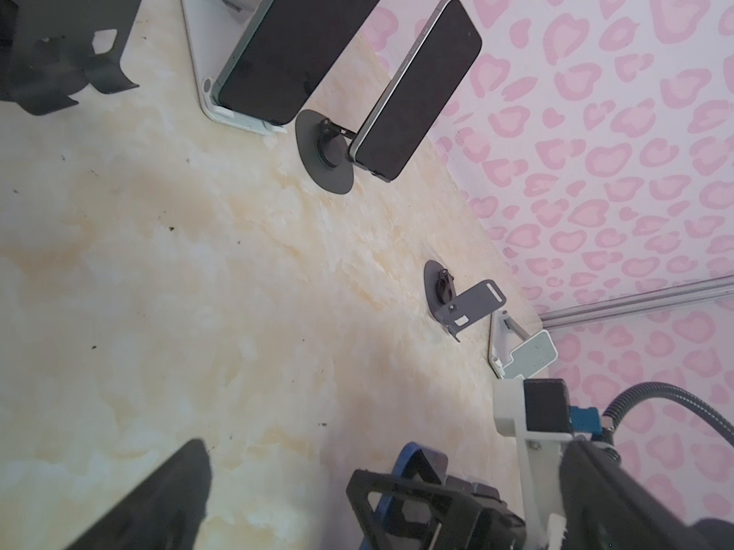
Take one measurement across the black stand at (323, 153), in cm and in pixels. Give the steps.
Physical size ≈ 7.1 cm
Edges: (322, 188), (326, 117)
Size in the image = √((326 − 322)² + (188 − 117)²) = 71 px
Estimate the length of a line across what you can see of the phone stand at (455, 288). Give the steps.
Physical size ≈ 9.7 cm
Edges: (434, 260), (478, 319)
Size in the image = √((478 − 434)² + (319 − 260)²) = 74 px
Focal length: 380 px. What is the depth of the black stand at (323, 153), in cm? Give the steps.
Depth = focal length × physical size / size in the image = 380 × 7.1 / 71 = 38.0 cm
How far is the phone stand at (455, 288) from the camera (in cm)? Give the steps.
Depth = focal length × physical size / size in the image = 380 × 9.7 / 74 = 49.8 cm
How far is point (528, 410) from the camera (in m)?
0.237
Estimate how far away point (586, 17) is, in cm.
51.8
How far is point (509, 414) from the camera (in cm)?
23.9
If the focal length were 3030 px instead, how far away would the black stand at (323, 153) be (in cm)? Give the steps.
Depth = focal length × physical size / size in the image = 3030 × 7.1 / 71 = 303.0 cm
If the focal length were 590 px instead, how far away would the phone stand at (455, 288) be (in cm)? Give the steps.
Depth = focal length × physical size / size in the image = 590 × 9.7 / 74 = 77.3 cm
